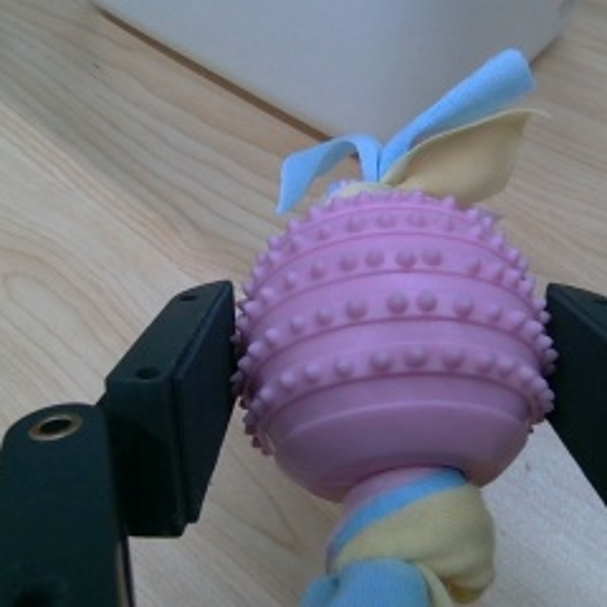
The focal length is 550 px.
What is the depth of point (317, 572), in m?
0.155
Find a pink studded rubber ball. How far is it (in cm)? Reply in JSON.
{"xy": [398, 360], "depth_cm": 7.6}
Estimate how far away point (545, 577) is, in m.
0.156
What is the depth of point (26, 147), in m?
0.254
